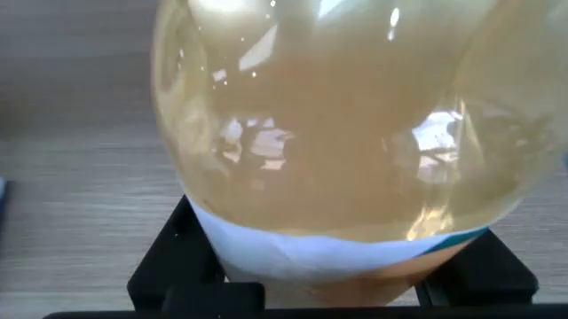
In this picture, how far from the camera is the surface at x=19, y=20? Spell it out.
thirty-four centimetres

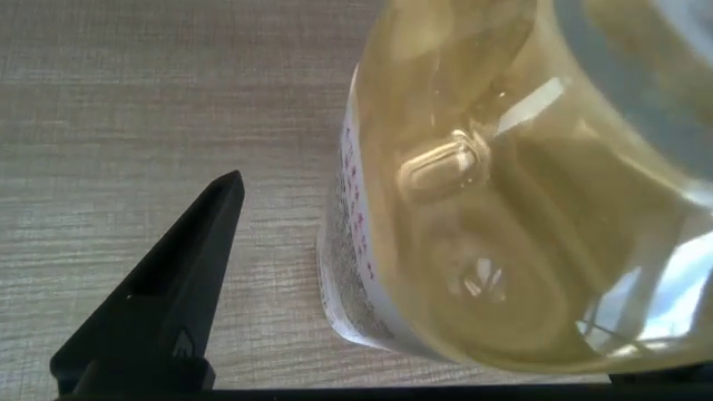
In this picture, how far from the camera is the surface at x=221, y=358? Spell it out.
fifteen centimetres

